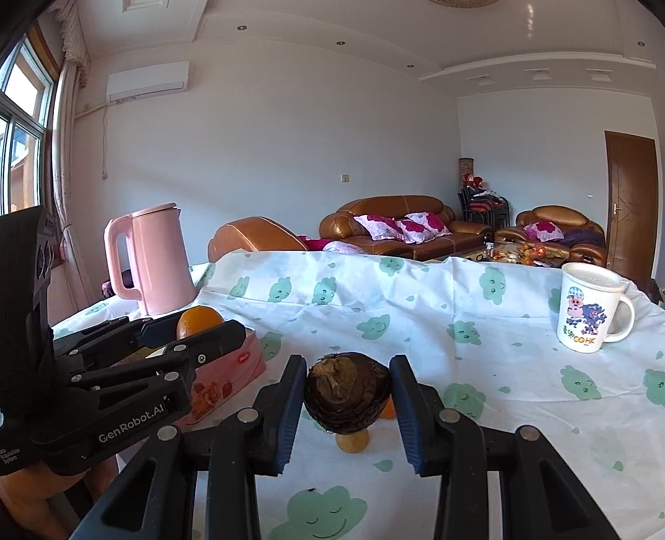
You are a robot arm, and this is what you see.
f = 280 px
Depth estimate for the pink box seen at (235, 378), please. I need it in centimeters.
Approximately 25.3 cm.
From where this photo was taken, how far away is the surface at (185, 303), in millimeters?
I'd estimate 519 mm.
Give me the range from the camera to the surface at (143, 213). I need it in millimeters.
Its depth is about 436 mm.
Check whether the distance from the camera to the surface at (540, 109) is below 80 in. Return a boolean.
false
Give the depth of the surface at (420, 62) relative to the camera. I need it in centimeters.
The camera is 290.3 cm from the surface at (420, 62).
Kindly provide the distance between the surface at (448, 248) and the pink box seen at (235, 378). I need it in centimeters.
Roughly 279.6 cm.
